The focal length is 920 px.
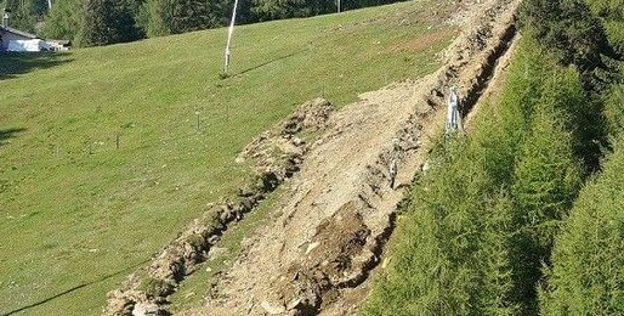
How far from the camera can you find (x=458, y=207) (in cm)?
2309

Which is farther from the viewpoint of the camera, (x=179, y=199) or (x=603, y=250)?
(x=179, y=199)

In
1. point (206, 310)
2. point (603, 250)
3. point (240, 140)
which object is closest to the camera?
point (603, 250)

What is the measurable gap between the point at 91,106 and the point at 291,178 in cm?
2573

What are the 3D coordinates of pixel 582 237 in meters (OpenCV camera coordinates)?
(5.86, 1.75, 21.46)

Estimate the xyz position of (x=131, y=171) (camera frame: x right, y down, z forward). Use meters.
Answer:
(-9.33, 0.74, 46.75)

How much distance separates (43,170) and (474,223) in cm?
3354

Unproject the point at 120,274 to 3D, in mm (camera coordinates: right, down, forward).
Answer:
(-7324, 4473, 34593)

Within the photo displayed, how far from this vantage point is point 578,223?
21.7 metres

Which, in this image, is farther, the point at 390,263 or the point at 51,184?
the point at 51,184

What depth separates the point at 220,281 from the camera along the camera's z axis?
32.4 metres

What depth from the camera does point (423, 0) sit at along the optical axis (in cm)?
7357

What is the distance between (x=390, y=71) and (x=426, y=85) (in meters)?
9.50

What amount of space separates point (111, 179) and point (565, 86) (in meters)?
25.6

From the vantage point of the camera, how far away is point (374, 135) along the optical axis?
3995 cm

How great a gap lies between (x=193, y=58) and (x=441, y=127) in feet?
123

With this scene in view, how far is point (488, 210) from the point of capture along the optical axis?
23.0 metres

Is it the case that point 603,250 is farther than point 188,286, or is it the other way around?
point 188,286

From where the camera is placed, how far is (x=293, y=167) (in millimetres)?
40864

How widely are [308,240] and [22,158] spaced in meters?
27.0

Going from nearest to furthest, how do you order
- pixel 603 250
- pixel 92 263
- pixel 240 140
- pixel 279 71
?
pixel 603 250, pixel 92 263, pixel 240 140, pixel 279 71

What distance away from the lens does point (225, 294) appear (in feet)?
103

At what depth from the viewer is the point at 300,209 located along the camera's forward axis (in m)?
35.3
